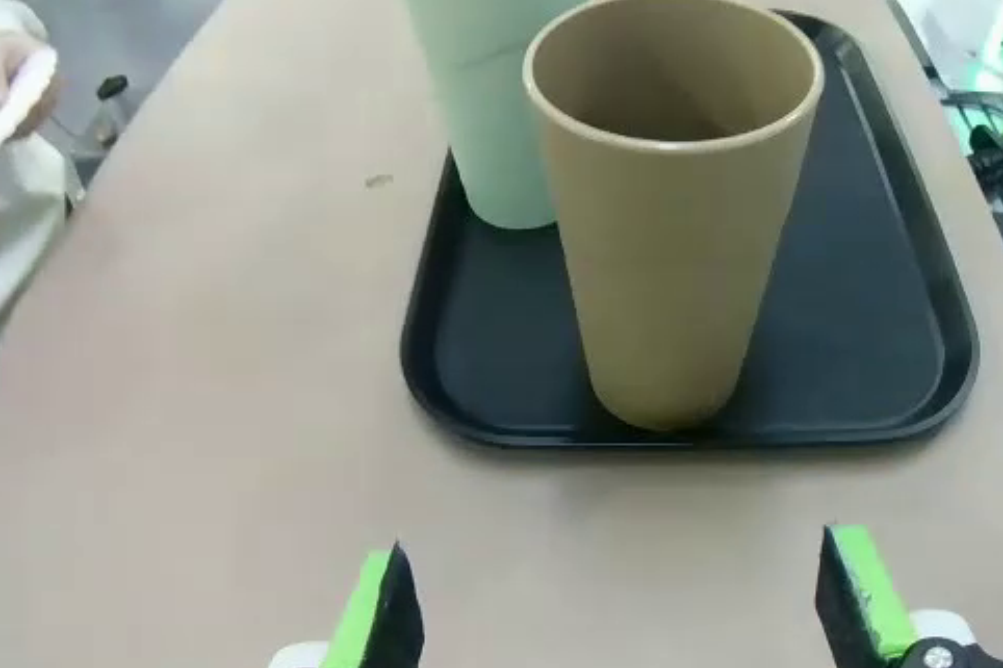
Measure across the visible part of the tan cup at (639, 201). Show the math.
Physical size: about 7.2 cm
Opposite edges: (547, 176), (778, 239)
Apparent size = sqrt((778 - 547)^2 + (239 - 176)^2) = 239 px
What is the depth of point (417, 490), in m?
0.300
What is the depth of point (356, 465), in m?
0.308
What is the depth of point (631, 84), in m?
0.255
